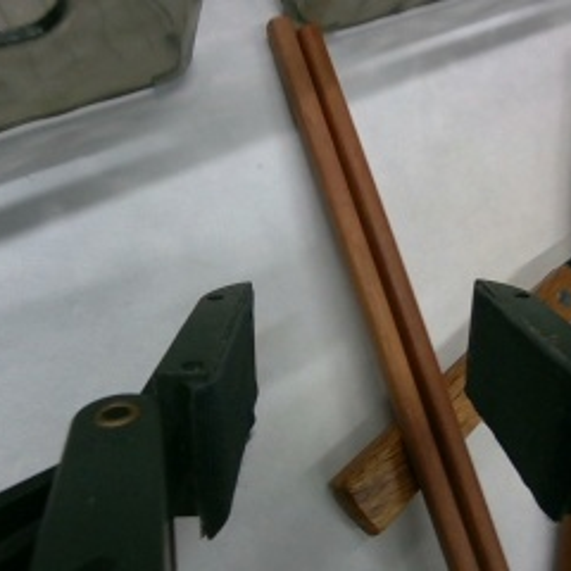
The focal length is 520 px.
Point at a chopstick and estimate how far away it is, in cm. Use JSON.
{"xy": [469, 543], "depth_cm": 12.6}
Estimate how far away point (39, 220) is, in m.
0.12
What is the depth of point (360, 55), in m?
0.17
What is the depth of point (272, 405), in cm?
12.9
